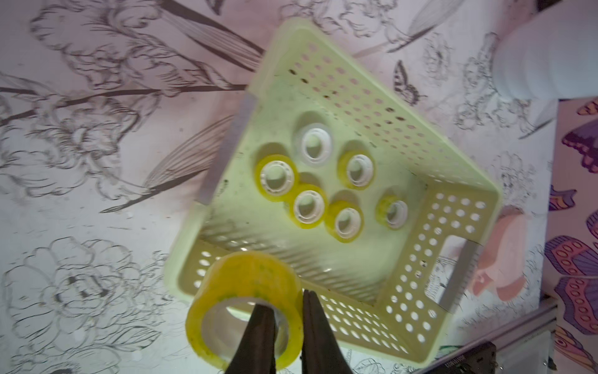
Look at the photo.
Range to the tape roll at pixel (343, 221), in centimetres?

Its depth is about 27.4 centimetres.

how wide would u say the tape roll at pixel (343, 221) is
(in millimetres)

Around 50 millimetres, I'd say.

